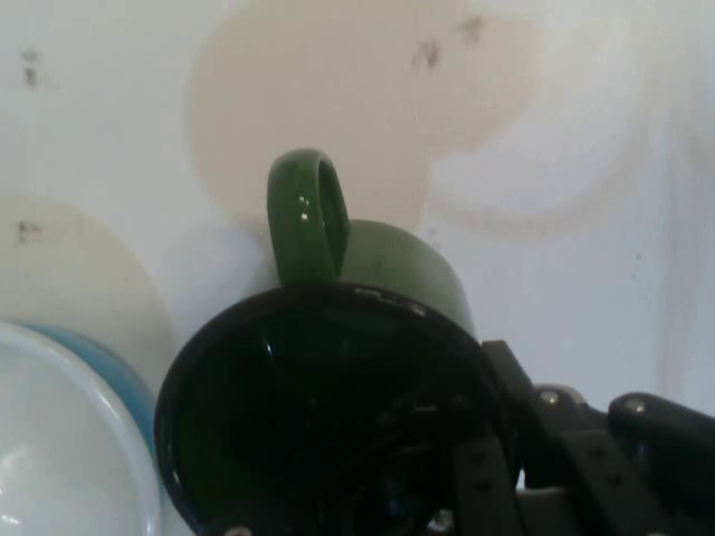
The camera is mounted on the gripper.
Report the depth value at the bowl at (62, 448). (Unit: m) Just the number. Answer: 0.286
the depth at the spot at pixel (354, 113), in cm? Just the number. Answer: 27.5
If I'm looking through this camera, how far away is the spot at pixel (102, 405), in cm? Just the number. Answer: 25.3
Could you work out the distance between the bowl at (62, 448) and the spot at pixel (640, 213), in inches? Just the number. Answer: 10.1
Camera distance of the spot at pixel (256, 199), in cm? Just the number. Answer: 28.2
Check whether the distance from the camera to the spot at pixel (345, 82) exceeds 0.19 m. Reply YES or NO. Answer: YES
